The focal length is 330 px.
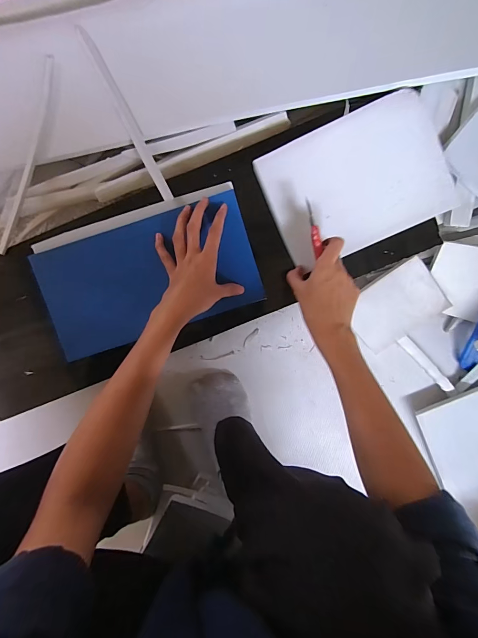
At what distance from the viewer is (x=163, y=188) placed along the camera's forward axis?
1.387 feet

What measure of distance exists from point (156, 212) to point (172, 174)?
56 millimetres

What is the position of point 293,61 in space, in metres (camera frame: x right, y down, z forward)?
(0.079, -0.375, 0.466)

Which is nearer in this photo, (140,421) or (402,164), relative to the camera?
(140,421)

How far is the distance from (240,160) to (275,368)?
0.327 m

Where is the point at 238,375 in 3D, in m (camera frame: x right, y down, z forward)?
(-0.002, 0.092, 0.556)

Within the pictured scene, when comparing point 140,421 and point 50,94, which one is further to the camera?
point 50,94

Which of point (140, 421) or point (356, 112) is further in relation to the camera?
point (356, 112)

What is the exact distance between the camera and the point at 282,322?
1.786ft

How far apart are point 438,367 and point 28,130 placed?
737 mm

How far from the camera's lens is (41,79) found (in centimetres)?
44.2

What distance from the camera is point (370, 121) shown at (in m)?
0.427

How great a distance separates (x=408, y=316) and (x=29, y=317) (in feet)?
1.932

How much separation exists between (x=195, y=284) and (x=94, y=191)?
0.225 meters

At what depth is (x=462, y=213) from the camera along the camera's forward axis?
46.8 cm

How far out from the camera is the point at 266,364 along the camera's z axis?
55.9cm

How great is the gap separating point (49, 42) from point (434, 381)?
30.41 inches

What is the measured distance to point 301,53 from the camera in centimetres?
46.2

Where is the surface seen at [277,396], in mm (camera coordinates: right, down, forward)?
(63, 129, 570)

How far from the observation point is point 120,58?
0.439 meters

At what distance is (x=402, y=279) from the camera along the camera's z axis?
0.495 m
